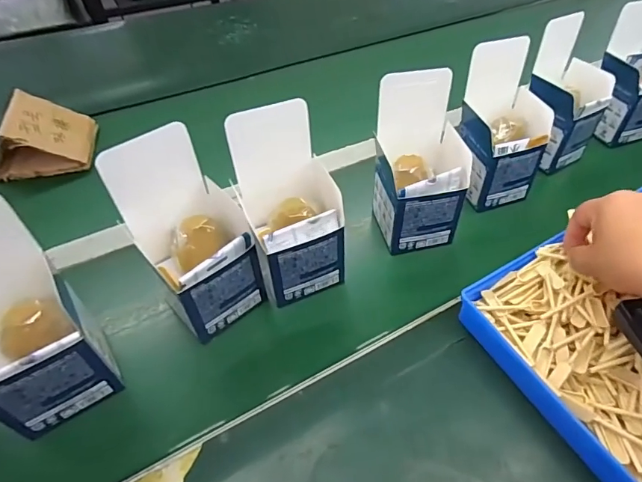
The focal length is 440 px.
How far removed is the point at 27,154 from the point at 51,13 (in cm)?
203.9

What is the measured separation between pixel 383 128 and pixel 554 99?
0.826ft

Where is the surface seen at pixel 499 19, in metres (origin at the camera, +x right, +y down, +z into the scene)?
(0.434, -0.538, 1.032)

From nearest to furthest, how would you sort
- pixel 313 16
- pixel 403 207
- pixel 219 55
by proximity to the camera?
pixel 403 207
pixel 219 55
pixel 313 16

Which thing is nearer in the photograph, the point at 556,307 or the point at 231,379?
the point at 556,307

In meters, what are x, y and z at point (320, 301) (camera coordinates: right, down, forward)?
(0.000, 0.067, 0.496)

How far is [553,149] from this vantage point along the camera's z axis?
58.4 cm

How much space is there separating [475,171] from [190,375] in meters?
0.41

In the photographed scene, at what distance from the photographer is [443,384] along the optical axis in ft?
1.34

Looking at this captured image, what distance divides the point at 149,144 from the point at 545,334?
394 mm

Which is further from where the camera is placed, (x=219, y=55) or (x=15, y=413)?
(x=219, y=55)

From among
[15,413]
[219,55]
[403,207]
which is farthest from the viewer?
[219,55]

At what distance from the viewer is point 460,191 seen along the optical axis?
0.47m

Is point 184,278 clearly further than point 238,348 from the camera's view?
No

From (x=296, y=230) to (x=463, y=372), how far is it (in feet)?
0.69

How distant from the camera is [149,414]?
0.46m

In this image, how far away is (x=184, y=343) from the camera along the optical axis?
47.5 cm

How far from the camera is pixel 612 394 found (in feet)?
1.19

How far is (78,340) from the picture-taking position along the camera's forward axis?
362 millimetres

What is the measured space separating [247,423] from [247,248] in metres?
0.16

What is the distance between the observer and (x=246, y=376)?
494mm

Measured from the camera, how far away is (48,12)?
2198 millimetres

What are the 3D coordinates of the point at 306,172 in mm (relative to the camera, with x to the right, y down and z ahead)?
(-14, -72, 467)
